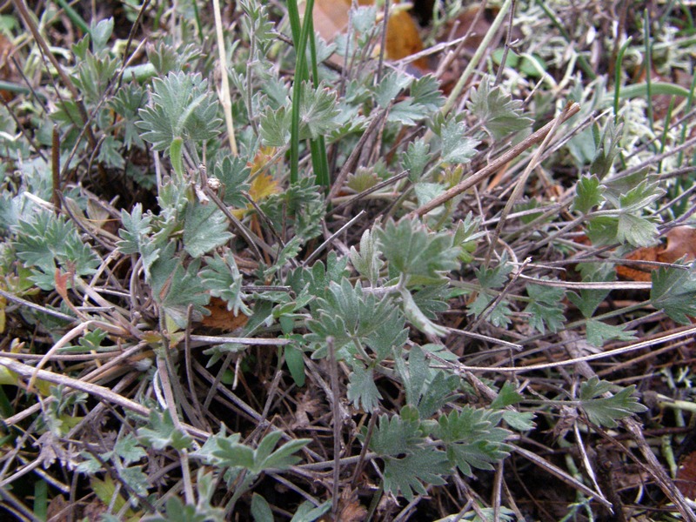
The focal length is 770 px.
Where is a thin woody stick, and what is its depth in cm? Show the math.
Position in the image: (495, 163)
Endpoints: (408, 218), (578, 107)
Size in the image = √((578 − 408)² + (218 − 107)²) = 203 px
Actual size ≈ 7.1 cm
Depth = focal length × actual size ÷ size in the image = 770 × 7.1 ÷ 203 = 26.9 cm
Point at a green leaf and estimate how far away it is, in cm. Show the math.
Position in the image: (348, 314)
Endpoints: (307, 326), (391, 302)
Size in the image = √((391 − 307)² + (326 − 302)²) = 87 px
Actual size ≈ 2.7 cm
Depth = focal length × actual size ÷ size in the image = 770 × 2.7 ÷ 87 = 23.9 cm
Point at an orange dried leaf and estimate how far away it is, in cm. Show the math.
Position in the image: (223, 317)
Endpoints: (205, 307), (244, 324)
Size in the image = √((244 − 205)² + (324 − 307)²) = 43 px
Actual size ≈ 1.5 cm
Depth = focal length × actual size ÷ size in the image = 770 × 1.5 ÷ 43 = 26.9 cm
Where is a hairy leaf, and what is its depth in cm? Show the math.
Position in the image: (607, 404)
Endpoints: (580, 396), (646, 410)
Size in the image = √((646 − 580)² + (410 − 396)²) = 67 px
Actual size ≈ 2.4 cm
Depth = focal length × actual size ÷ size in the image = 770 × 2.4 ÷ 67 = 27.6 cm
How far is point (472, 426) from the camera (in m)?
0.245
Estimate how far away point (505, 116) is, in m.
0.289
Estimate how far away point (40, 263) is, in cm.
26.7
